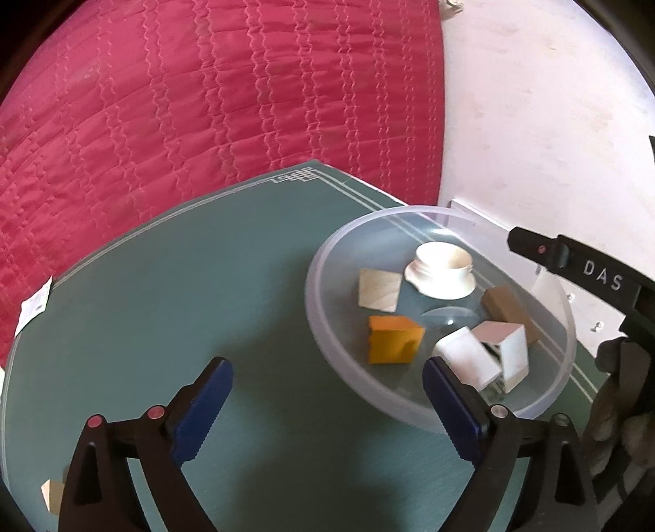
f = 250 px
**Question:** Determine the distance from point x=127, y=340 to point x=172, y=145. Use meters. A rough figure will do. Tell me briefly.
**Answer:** Just about 0.37 metres.

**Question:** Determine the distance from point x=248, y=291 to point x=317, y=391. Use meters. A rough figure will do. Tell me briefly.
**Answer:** Just about 0.12 metres.

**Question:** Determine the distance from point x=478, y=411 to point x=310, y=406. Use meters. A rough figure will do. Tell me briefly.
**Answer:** Just about 0.11 metres.

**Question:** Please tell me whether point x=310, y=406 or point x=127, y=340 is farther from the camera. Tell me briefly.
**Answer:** point x=127, y=340

